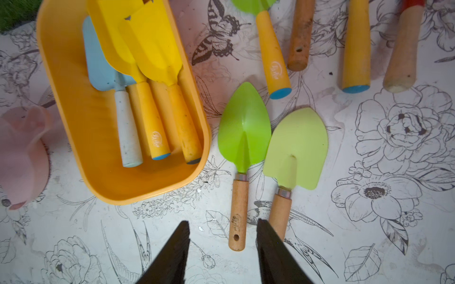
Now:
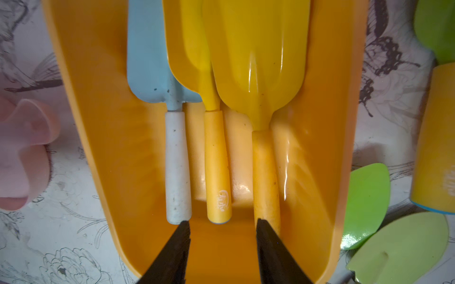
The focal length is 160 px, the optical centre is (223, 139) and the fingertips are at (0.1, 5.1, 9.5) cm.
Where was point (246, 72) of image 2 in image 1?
[155, 56]
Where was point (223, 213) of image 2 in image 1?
[158, 149]
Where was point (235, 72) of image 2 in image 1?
[149, 58]
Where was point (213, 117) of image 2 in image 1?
[140, 86]
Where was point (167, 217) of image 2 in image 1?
[122, 162]
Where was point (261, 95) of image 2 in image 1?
[168, 67]
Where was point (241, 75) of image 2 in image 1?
[153, 58]
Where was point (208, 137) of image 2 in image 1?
[140, 100]
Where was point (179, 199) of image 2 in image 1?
[128, 145]
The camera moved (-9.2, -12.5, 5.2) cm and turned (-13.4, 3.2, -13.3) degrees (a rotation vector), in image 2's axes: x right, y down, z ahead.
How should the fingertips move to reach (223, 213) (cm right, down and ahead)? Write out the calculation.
Same point in image 1: (158, 149)
Lens distortion: small
Corrected for the turn = (158, 149) rotated by (13.4, -3.2, 13.3) degrees = (150, 94)
Disparity in y = 94 - 213 = -119 px
Pixels from centre = 94 - 139 = -45 px
Depth = (focal length * move down - pixels from centre * move ahead) / disparity = (160 * (-12.5) - (-45) * 5.2) / (-119) = (-2000 - (-234)) / (-119) = -1766 / (-119) = 14.8 cm
Right of the camera ≈ -0.1 cm
Down from the camera ≈ 6.5 cm
From the fingertips = (right, down, depth) - fingertips = (-0.1, 6.5, 14.8) - (0.1, 5.1, 9.5) = (-0.2, 1.4, 5.3) cm
If I closed now, would that point be between the fingertips? no
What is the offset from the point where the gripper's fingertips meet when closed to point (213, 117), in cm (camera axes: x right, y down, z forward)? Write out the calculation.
Same point in image 1: (140, 86)
Lens distortion: small
Corrected for the turn = (140, 86) rotated by (13.4, -3.2, 13.3) degrees = (138, 15)
Disparity in y = 15 - 117 = -102 px
Pixels from centre = 15 - 139 = -124 px
Depth = (focal length * move down - pixels from centre * move ahead) / disparity = (160 * (-12.5) - (-124) * 5.2) / (-102) = (-2000 - (-644.8)) / (-102) = -1355.2 / (-102) = 13.3 cm
Right of the camera = (x - centre x) * depth / focal length = (213 - 223) * 13.3 / 160 = -0.8 cm
Down from the camera = (y - centre y) * depth / focal length = (117 - 139) * 13.3 / 160 = -1.8 cm
From the fingertips = (right, down, depth) - fingertips = (-0.8, -1.8, 13.3) - (0.1, 5.1, 9.5) = (-0.9, -6.9, 3.8) cm
If I closed now, would that point be between the fingertips? no
